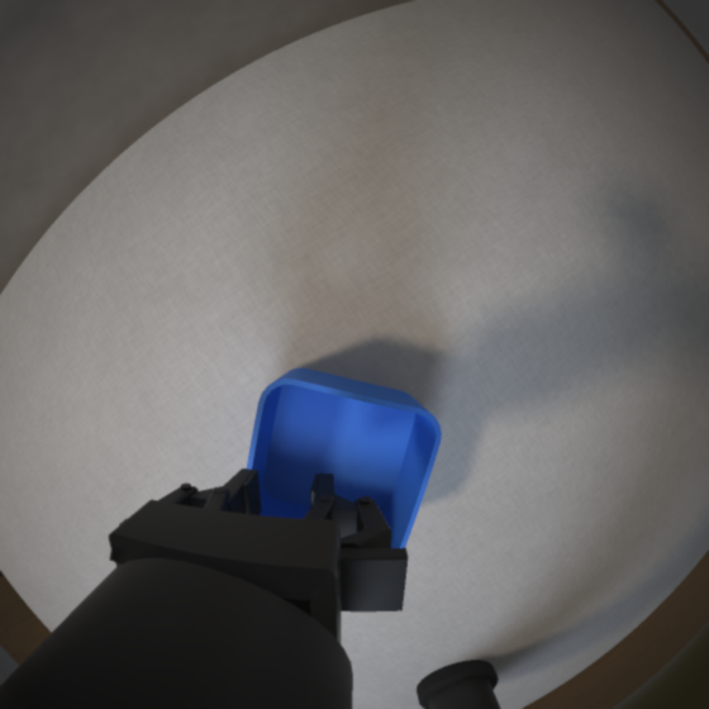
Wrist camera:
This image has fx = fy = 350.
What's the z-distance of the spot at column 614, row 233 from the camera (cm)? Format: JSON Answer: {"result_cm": 22.6}
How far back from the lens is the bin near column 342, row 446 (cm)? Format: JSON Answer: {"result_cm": 22.4}
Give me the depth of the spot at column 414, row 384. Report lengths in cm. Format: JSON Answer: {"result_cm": 22.6}
